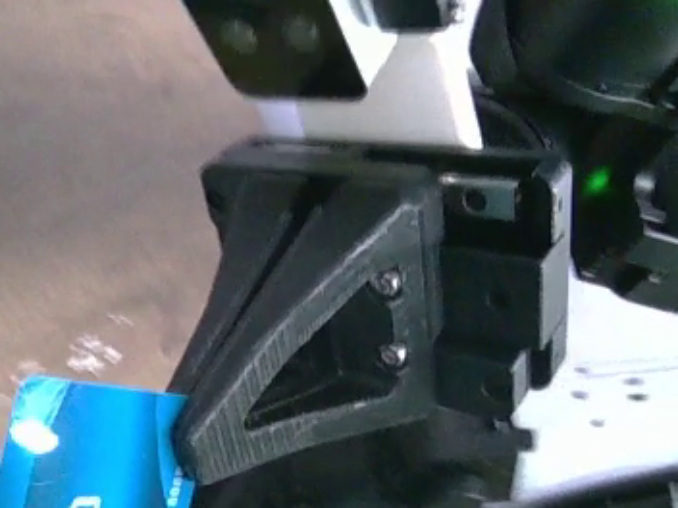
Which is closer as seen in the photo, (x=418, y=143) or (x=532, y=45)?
(x=418, y=143)

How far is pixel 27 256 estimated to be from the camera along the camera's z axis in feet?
1.150

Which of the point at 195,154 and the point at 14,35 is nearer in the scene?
the point at 14,35

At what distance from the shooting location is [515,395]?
0.654ft

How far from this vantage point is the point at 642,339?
0.686 metres

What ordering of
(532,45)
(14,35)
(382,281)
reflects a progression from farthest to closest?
(14,35) → (532,45) → (382,281)

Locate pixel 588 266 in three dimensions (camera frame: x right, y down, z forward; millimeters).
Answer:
(86, 5, 275)

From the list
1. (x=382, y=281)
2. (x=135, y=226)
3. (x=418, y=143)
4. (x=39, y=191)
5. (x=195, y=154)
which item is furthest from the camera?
(x=195, y=154)

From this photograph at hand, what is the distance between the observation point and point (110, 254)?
1.354ft

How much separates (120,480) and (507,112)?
0.162 m

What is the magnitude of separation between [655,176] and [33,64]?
1.066ft

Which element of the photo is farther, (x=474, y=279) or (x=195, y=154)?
(x=195, y=154)

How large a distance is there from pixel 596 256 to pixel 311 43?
14.4 centimetres

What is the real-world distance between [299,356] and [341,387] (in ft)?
0.047

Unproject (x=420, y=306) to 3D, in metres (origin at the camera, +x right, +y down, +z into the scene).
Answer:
(0.020, 0.014, 0.194)

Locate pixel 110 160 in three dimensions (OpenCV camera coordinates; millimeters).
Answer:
(-137, -56, 447)

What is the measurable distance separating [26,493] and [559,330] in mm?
140

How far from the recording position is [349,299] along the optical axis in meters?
0.190

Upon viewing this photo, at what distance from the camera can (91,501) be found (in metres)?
0.134

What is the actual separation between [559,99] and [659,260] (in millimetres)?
65

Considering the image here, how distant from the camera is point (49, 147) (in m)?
0.398

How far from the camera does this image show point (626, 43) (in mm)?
229

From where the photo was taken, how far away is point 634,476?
0.725 metres
